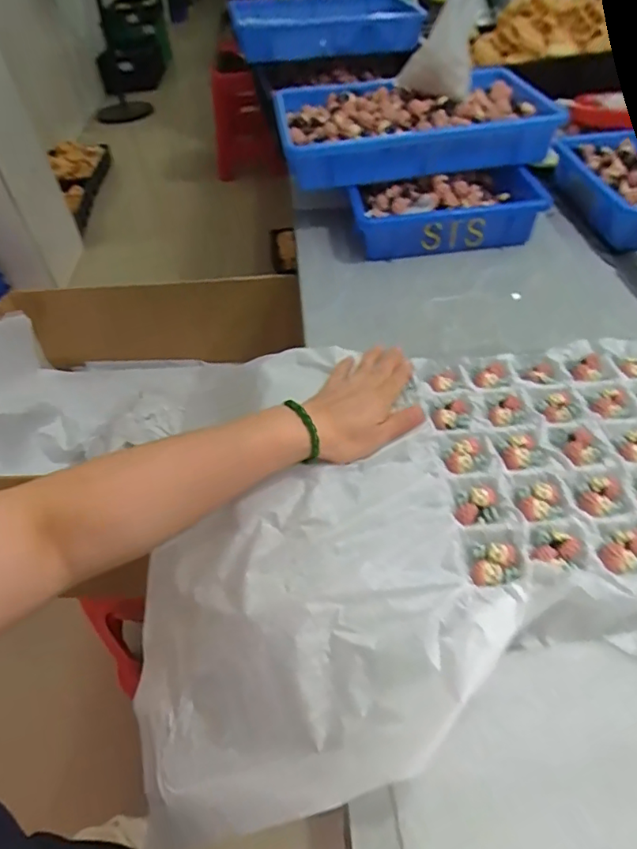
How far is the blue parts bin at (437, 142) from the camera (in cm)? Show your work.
Endpoints: (282, 142), (567, 112)
Physical span ≈ 42.4 cm
Span in the image = sqrt((567 - 282)^2 + (142 - 112)^2) = 287 px
Focal length ≈ 520 px
Distance from the camera = focal length * physical span / span in the image = 520 * 42.4 / 287 = 76.8 cm
